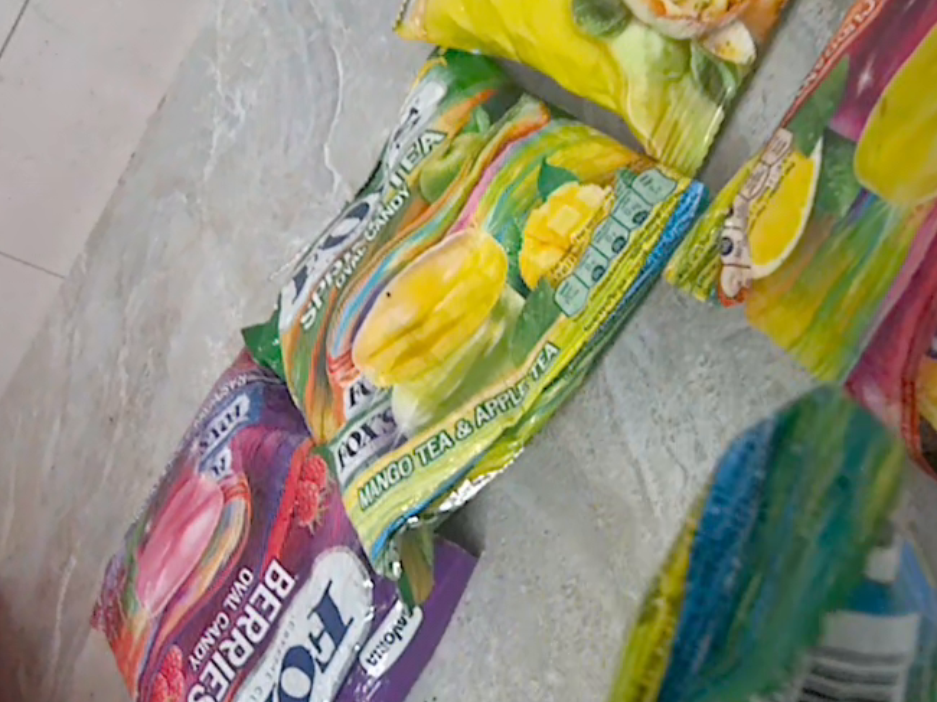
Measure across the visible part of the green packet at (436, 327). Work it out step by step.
Real size ≈ 11.4 cm
Edges: (336, 477), (574, 122)
Size in pixels = sqrt((574 - 336)^2 + (477 - 122)^2) = 427 px
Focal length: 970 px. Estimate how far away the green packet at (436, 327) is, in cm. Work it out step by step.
Distance = focal length * real size / size in pixels = 970 * 11.4 / 427 = 25.9 cm
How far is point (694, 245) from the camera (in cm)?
24.8
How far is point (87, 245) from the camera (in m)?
0.55
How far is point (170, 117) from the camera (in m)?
0.52
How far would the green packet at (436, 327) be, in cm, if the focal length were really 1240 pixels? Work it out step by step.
Distance = focal length * real size / size in pixels = 1240 * 11.4 / 427 = 33.1 cm
